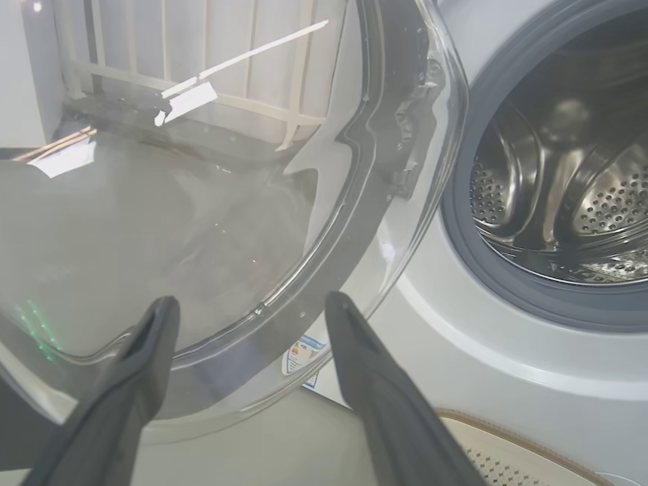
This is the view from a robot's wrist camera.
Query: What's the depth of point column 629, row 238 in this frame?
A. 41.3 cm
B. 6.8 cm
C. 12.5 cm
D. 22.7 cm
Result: A
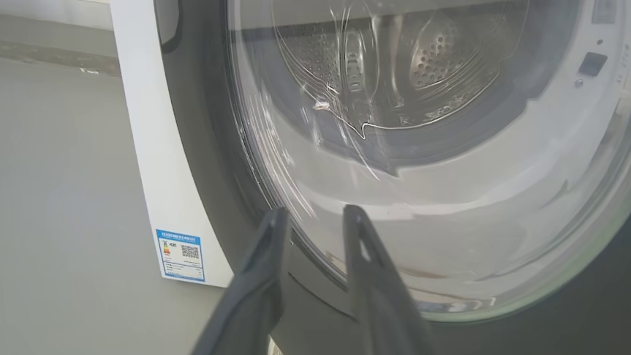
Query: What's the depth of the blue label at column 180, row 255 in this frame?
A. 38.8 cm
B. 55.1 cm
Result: B
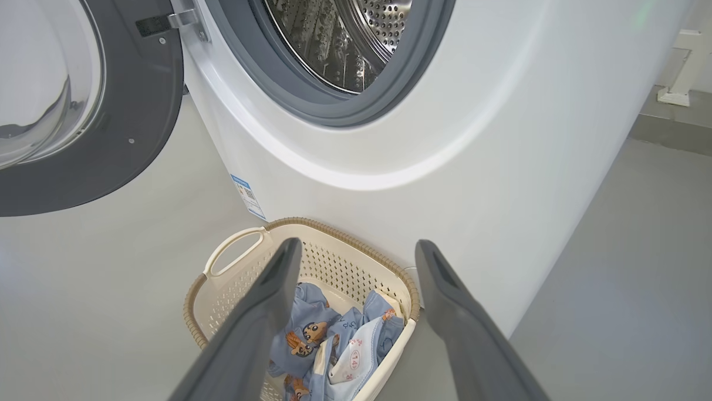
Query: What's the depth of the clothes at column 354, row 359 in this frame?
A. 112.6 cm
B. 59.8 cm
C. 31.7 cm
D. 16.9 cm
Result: C
